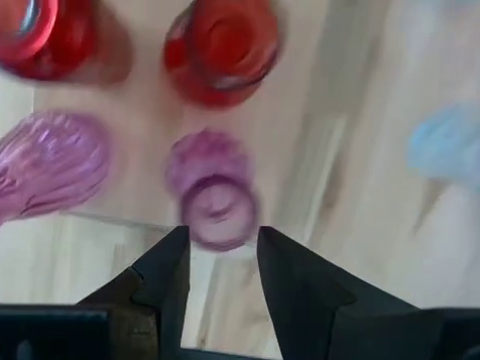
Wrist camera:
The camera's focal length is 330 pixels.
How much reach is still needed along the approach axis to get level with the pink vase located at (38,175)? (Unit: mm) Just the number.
64
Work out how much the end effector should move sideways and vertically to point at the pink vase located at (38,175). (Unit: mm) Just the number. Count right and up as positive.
(-94, +2)
